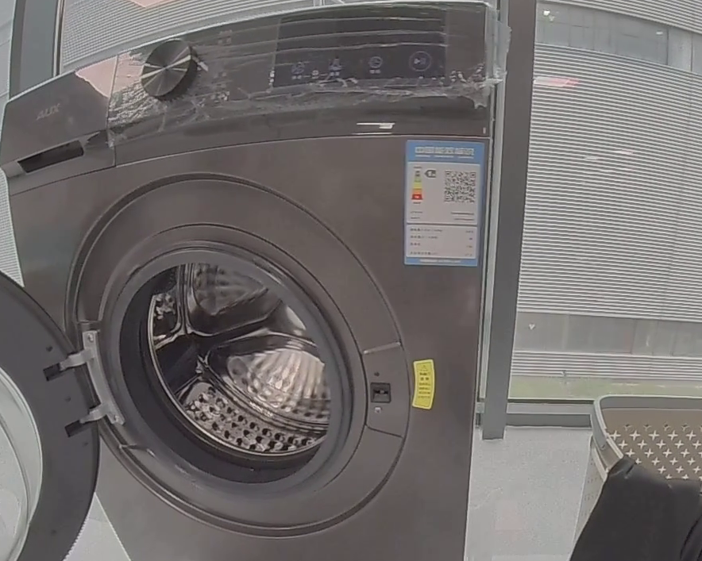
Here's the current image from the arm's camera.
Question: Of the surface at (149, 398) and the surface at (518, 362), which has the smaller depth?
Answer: the surface at (149, 398)

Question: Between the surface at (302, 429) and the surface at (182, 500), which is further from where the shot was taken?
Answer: the surface at (302, 429)

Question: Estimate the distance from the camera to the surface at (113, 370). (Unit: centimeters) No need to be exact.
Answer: about 51 cm

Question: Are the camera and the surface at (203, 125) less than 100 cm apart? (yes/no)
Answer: yes

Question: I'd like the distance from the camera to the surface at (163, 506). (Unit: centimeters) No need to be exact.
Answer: about 54 cm

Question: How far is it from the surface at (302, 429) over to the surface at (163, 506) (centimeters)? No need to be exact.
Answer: about 26 cm

